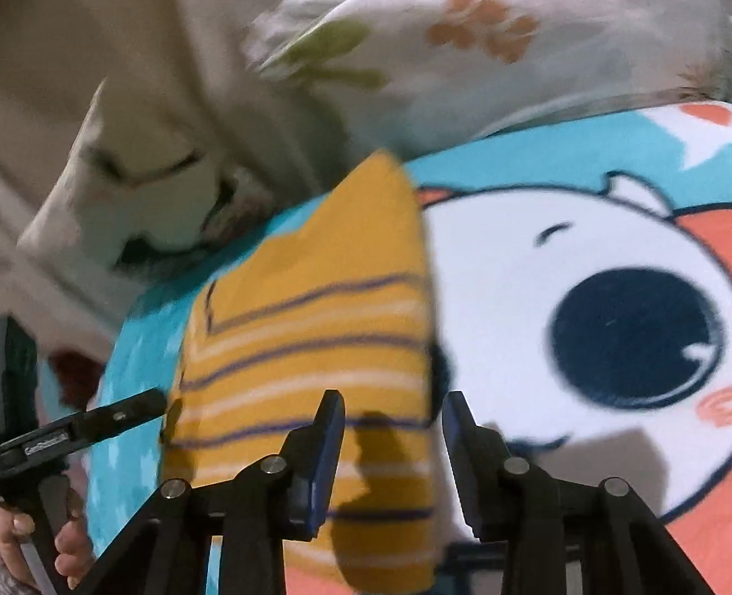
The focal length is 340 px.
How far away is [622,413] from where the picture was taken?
0.13 metres

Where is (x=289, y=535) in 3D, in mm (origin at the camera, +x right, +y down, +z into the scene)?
(-18, 53, 62)

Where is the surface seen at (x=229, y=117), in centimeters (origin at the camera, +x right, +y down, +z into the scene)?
(-15.6, -20.3, 32.6)

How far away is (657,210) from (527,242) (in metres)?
0.10

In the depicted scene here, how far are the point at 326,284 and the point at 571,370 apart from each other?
0.470 ft

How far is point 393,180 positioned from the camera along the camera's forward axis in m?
0.23

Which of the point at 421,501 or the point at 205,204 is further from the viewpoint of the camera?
the point at 205,204

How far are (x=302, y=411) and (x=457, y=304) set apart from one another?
11.6 cm

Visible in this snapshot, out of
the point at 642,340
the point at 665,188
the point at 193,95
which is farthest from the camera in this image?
the point at 193,95

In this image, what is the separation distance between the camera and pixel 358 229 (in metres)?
0.21

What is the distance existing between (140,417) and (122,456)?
1.034ft

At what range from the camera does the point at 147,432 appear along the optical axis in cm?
33.4

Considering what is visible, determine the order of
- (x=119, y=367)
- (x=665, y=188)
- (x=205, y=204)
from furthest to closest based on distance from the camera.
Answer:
(x=119, y=367) → (x=205, y=204) → (x=665, y=188)

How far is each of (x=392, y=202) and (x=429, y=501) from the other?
0.554 feet

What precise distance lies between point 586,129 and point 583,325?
0.613 ft

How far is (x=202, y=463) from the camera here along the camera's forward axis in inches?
7.09

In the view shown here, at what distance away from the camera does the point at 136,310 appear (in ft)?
1.81

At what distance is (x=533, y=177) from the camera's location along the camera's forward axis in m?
0.23

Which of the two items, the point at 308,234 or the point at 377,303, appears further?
the point at 308,234

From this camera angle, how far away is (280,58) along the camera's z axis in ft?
0.77

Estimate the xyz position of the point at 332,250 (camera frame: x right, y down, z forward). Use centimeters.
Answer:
(-2.1, -2.9, 21.1)

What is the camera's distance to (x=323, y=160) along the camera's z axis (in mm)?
391

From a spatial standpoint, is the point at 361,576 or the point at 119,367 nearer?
the point at 361,576
